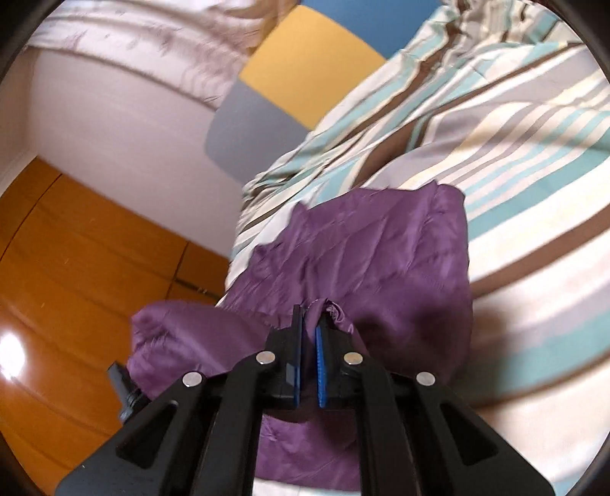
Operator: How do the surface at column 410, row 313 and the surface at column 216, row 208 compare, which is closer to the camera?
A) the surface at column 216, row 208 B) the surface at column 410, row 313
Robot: B)
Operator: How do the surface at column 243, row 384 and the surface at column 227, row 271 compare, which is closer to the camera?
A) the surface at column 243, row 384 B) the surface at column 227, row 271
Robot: A)
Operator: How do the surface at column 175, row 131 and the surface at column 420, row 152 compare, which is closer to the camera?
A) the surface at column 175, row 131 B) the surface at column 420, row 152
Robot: B)
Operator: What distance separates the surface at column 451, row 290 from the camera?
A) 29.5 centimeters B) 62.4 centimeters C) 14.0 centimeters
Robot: C)
